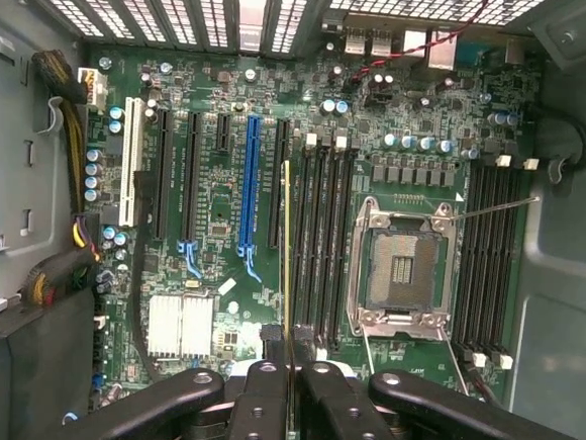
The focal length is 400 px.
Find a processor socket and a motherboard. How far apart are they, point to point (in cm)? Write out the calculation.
Processor socket: pixel (404, 271), depth ≈ 29.0 cm
Motherboard: pixel (213, 200), depth ≈ 28.2 cm
Difference across the image ≈ 14.8 cm
Depth difference = 29.0 - 28.2 = 0.8 cm
Distance = sqrt(difference across the image^2 + depth difference^2) = sqrt(14.8^2 + 0.8^2) = 14.8 cm
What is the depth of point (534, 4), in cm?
21.1
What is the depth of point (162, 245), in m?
0.283
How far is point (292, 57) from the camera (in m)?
0.273
